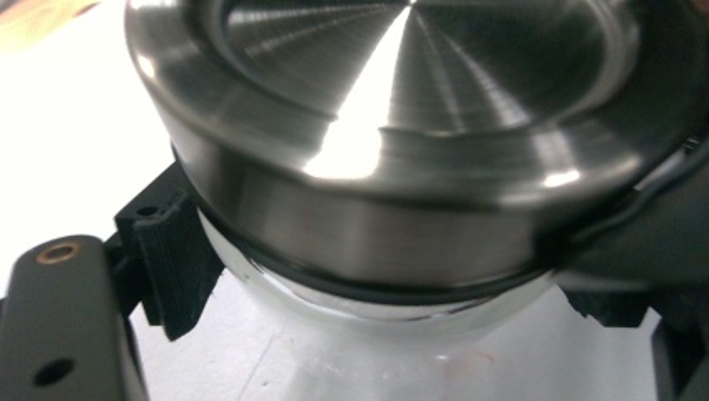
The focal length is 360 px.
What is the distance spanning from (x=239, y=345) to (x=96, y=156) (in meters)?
0.169

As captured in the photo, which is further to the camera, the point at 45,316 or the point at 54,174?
the point at 54,174

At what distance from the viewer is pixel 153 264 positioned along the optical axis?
0.075 m

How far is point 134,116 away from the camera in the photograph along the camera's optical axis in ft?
0.881

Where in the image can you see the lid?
(402,107)

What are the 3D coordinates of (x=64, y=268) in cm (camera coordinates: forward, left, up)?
(6.5, 5.3, -1.2)

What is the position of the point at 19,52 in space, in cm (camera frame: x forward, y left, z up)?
(33.0, 30.6, 13.6)

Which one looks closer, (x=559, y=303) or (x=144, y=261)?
(x=144, y=261)

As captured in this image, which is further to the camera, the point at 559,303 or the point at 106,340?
the point at 559,303

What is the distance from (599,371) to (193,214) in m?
0.219

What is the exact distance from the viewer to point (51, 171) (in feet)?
0.784

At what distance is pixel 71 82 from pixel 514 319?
1.178 feet

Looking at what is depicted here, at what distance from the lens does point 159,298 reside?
7.8 centimetres

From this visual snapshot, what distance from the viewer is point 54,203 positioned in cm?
22.7

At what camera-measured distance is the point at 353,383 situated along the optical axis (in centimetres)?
18.3

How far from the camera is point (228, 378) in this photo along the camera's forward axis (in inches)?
7.14

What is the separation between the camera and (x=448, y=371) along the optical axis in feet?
0.616

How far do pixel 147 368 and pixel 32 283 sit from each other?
5.82 inches
